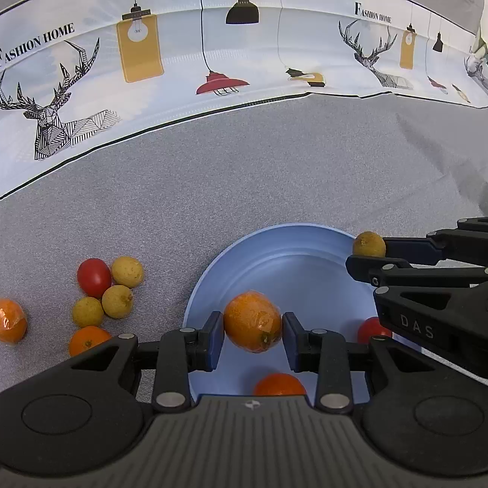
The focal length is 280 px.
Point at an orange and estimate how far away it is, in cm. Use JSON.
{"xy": [252, 321], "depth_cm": 14.1}
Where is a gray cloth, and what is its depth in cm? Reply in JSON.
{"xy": [390, 165], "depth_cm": 33.2}
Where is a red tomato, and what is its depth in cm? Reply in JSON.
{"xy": [94, 277], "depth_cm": 19.7}
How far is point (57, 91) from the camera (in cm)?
27.9
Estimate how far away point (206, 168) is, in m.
0.279
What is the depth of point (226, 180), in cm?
27.6
